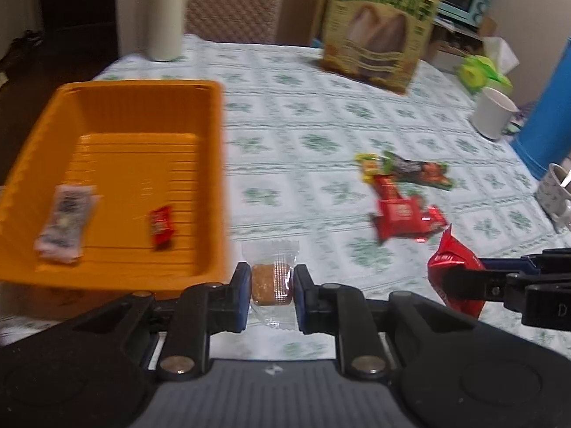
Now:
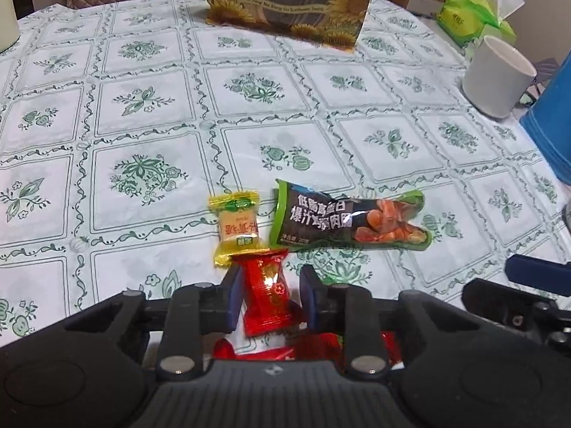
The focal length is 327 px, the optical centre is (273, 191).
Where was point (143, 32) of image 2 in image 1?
[284, 69]
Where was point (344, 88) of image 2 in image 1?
[403, 116]
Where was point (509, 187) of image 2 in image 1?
[497, 175]
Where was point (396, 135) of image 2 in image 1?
[432, 141]
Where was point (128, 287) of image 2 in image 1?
[326, 185]
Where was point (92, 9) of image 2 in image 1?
[234, 45]
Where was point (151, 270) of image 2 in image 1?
[335, 180]
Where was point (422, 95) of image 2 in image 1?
[446, 123]
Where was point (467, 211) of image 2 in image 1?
[471, 180]
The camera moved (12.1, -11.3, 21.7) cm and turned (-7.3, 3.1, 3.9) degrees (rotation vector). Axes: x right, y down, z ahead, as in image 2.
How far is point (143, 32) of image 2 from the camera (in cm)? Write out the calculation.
Same point in image 1: (284, 69)
Lens distortion: too large to triangulate
Depth by eye ≈ 32.4 cm
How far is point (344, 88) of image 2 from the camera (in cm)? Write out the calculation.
Same point in image 1: (403, 116)
Lens distortion: too large to triangulate
Depth by eye ≈ 31.0 cm
